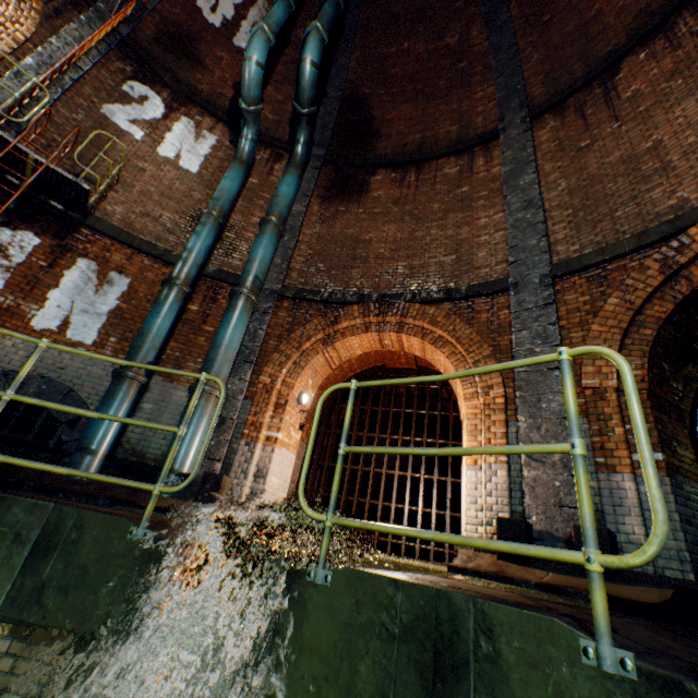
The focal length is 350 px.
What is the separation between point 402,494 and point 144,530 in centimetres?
1741

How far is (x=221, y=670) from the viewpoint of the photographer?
93.4 inches

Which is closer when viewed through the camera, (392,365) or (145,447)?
(145,447)

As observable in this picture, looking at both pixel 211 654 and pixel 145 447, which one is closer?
pixel 211 654

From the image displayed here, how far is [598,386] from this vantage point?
15.5 ft

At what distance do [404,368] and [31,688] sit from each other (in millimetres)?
8303

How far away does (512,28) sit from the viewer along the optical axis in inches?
374

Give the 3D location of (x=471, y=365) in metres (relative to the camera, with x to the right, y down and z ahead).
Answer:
(2.11, 0.29, 6.01)

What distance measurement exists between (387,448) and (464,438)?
4.09 metres

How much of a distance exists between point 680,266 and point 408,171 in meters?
6.96

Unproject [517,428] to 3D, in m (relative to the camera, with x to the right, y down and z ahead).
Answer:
(2.53, 1.19, 5.25)

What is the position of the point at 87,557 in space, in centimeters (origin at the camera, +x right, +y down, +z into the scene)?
(-187, 149, 250)

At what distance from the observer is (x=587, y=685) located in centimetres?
130

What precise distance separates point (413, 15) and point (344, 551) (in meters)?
15.5

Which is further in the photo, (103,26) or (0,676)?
(103,26)

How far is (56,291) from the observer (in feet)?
20.8

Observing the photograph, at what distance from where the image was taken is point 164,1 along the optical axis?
931 centimetres

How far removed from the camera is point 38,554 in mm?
2498

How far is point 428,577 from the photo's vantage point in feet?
8.49

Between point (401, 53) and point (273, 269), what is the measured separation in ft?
29.2

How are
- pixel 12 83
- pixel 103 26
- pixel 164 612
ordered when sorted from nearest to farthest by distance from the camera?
pixel 164 612, pixel 12 83, pixel 103 26

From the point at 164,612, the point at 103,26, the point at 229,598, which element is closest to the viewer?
the point at 164,612

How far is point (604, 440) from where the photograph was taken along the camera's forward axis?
14.5ft
